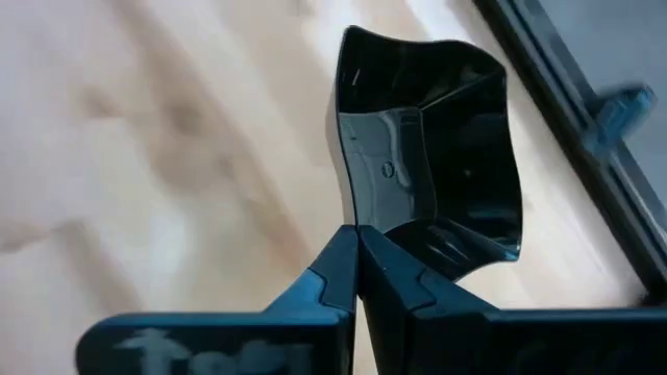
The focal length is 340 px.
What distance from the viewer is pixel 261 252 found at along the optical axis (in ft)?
0.700

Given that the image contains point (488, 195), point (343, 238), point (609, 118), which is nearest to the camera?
point (343, 238)

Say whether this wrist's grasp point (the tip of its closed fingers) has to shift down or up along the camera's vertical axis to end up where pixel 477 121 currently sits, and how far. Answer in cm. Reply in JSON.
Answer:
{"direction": "up", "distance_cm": 4.8}

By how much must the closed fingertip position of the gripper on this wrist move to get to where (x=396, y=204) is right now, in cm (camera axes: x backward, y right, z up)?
(-3.8, 1.7, 1.1)

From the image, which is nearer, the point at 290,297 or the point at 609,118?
the point at 290,297

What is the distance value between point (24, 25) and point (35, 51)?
1.7cm

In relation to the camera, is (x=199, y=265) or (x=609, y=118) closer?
(x=199, y=265)

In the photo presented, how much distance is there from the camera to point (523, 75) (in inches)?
10.56

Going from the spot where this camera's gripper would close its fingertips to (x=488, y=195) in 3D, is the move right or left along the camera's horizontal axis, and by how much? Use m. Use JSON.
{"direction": "right", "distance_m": 0.059}

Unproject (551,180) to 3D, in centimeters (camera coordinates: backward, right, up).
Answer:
(-26.5, 17.3, 0.5)

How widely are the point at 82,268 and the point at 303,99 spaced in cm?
16.7

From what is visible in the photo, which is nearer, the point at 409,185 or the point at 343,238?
the point at 343,238

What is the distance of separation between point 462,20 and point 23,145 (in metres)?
0.308

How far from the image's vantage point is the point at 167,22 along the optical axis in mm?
217

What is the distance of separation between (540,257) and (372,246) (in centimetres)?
22.6

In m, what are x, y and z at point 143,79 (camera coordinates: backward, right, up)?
(-0.210, -0.118, 0.067)

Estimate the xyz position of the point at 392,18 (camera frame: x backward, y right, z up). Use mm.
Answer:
(-252, 45, 126)

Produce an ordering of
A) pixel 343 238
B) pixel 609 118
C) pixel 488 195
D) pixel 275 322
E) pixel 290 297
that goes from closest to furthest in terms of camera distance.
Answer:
pixel 275 322 → pixel 290 297 → pixel 343 238 → pixel 488 195 → pixel 609 118

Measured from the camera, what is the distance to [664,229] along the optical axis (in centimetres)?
26.6

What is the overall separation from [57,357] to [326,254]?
0.644 feet

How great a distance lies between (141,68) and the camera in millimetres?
210

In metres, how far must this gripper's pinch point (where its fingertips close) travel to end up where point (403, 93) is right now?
0.073

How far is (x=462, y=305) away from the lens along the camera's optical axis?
6.1 centimetres

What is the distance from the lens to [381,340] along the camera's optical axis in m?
0.081

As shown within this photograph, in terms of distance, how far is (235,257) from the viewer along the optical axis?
0.688 ft

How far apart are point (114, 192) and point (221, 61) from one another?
10.5 centimetres

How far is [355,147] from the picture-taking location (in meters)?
0.140
